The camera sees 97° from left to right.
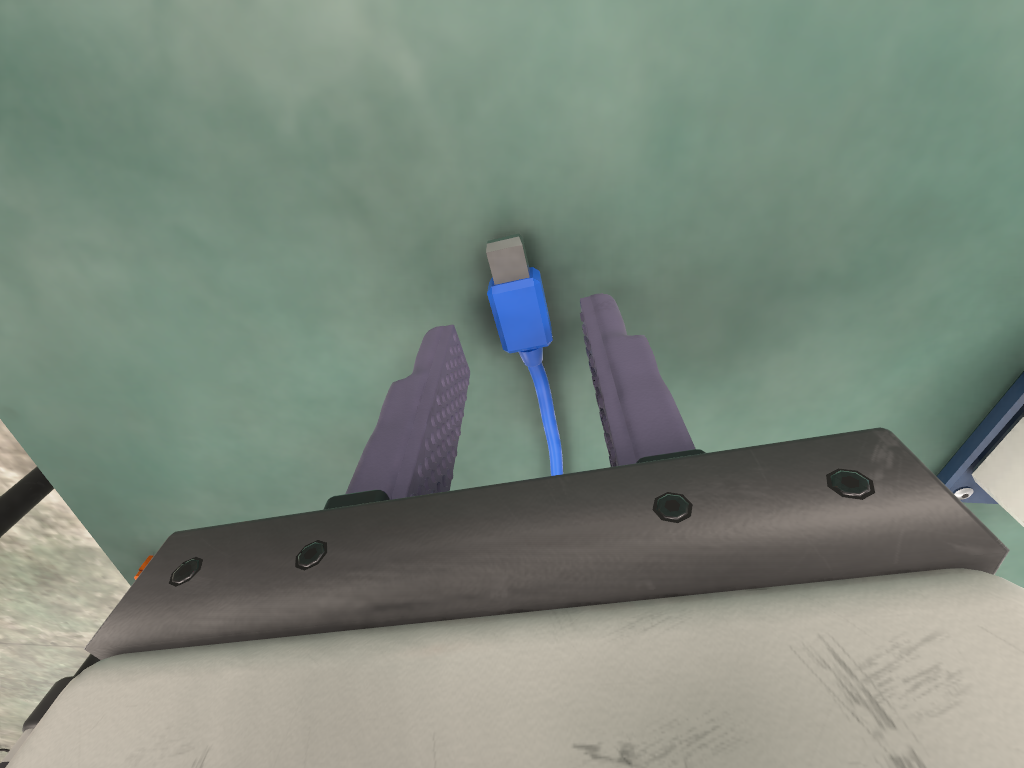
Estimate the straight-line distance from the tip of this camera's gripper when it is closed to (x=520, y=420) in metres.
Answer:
0.057

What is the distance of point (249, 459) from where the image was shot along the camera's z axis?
21.7 centimetres

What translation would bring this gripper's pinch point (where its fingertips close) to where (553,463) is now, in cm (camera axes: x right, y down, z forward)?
(1.5, 5.0, 4.7)

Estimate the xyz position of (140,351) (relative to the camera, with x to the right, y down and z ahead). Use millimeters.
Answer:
(-149, -13, 183)

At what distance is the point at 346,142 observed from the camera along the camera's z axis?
13.8 cm

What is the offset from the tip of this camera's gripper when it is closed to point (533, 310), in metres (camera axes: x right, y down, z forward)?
(0.004, -0.009, 0.001)

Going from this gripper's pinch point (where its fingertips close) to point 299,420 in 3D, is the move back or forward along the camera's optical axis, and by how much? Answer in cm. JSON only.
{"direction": "forward", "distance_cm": 5.0}

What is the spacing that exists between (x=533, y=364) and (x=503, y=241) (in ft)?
0.151

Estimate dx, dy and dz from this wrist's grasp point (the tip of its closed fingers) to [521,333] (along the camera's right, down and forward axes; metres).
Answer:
(0.000, -0.002, 0.006)

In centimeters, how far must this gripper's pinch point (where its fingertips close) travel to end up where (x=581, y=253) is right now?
3.6

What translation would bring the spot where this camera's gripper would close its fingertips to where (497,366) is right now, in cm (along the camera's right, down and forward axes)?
(-0.9, 0.9, 3.1)

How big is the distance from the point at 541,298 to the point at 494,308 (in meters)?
0.016

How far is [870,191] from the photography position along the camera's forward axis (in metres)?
0.142

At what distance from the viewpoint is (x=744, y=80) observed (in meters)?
0.127

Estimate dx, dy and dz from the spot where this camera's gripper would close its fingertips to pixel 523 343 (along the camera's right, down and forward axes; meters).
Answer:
(0.001, 0.001, 0.008)

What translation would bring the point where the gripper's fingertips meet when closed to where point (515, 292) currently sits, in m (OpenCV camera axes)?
(-0.002, -0.014, -0.002)

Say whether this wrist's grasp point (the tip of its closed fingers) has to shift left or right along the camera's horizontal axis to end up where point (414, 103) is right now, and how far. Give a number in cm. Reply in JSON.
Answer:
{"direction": "left", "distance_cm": 3.1}

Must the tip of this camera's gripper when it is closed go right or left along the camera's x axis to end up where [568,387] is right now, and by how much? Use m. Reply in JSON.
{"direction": "right", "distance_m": 0.020}

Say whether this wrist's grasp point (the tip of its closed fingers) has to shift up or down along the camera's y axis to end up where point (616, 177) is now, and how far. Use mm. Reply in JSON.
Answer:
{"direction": "up", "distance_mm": 48}

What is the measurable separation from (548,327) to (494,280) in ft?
0.081
